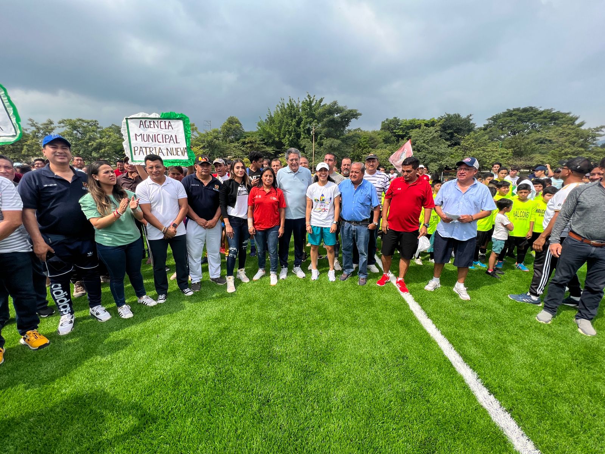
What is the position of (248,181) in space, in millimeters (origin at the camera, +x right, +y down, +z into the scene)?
(-1052, -891, 4555)

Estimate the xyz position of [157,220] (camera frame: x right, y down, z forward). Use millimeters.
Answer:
(-2217, -107, 3582)

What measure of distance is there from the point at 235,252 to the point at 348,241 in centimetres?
216

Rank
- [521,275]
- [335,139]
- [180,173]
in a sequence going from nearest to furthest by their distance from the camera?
1. [521,275]
2. [180,173]
3. [335,139]

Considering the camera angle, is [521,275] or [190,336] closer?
[190,336]

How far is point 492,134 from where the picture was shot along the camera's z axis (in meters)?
65.2

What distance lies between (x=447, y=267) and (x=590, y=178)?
3018 mm

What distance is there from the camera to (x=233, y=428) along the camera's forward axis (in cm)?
191

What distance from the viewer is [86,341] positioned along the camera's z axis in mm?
2906

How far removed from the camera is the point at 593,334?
3.00m

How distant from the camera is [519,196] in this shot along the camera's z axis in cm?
513

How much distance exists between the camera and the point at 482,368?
251 centimetres

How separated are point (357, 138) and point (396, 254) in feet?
162

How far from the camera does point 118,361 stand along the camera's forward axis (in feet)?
8.48

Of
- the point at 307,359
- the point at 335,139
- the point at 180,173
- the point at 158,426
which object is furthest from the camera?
the point at 335,139

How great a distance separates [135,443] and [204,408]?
1.62 feet

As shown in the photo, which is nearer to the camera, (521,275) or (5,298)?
(5,298)

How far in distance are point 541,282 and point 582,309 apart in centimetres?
61

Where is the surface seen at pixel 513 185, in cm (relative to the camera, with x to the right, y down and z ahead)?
(725, -144, 807)

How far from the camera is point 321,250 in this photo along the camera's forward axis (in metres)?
6.41

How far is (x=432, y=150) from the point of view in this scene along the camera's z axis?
116ft

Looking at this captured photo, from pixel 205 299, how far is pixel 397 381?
304 centimetres

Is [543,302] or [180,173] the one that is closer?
[543,302]
